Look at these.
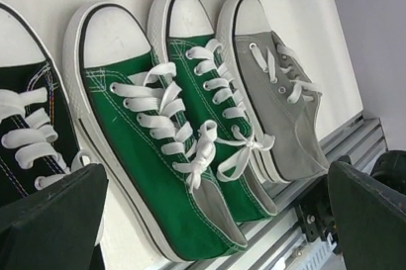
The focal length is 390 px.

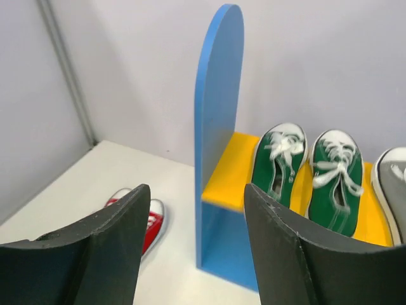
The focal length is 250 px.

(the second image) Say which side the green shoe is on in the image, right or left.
right
